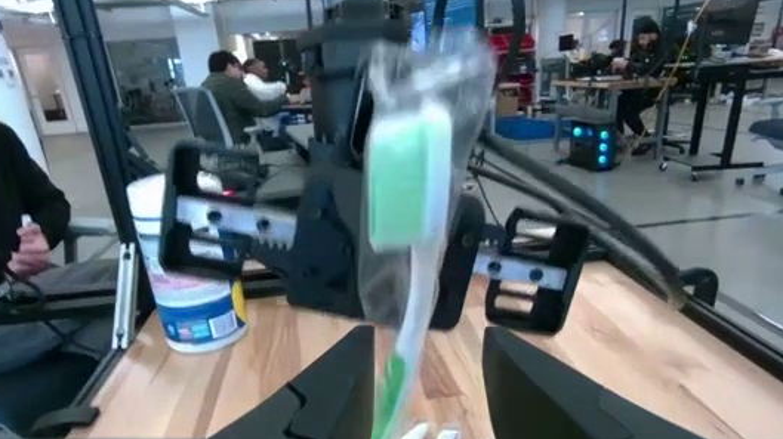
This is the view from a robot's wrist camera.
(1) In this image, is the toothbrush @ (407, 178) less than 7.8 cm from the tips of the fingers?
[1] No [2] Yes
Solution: 2
